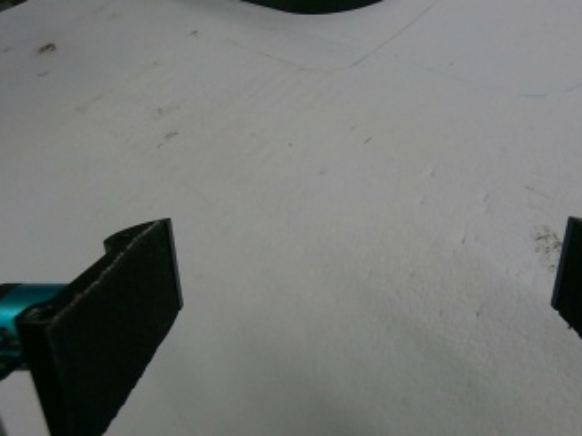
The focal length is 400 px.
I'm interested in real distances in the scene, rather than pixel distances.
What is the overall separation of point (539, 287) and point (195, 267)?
0.146 m

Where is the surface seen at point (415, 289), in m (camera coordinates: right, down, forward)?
(0.050, 0.029, 0.155)

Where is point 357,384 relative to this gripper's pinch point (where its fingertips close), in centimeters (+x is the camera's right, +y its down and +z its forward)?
(0.5, 5.2, 2.7)

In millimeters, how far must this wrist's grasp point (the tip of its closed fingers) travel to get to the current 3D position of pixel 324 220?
77

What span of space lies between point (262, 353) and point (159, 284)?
0.263 ft

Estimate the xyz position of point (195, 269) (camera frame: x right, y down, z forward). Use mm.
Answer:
(-44, 24, 187)

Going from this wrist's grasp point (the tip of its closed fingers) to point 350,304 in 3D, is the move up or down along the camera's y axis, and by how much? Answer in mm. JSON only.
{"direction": "down", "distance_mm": 28}

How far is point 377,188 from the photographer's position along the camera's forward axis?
0.194 m

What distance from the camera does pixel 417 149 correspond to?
20.4 centimetres

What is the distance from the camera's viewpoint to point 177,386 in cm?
15.3

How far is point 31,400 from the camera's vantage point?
0.539 feet

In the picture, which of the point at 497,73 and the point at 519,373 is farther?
the point at 497,73

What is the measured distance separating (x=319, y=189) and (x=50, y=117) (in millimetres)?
231

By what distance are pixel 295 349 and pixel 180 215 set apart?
0.099 metres

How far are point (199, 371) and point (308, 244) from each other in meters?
0.069

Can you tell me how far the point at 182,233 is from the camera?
8.00 inches

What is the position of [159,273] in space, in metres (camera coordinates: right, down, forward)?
(-0.027, 0.012, 0.086)

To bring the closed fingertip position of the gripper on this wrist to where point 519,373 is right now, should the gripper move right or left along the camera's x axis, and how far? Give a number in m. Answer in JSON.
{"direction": "right", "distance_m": 0.059}

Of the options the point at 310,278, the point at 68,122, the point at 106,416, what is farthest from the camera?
the point at 68,122

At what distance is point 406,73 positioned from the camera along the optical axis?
0.818ft

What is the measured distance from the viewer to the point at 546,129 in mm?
193

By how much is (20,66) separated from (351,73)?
0.317 m

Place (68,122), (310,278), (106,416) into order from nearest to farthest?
(106,416) → (310,278) → (68,122)

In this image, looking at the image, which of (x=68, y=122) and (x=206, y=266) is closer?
(x=206, y=266)

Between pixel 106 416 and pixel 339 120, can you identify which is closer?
pixel 106 416

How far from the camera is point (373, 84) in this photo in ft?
0.817

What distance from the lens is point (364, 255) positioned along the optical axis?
171mm
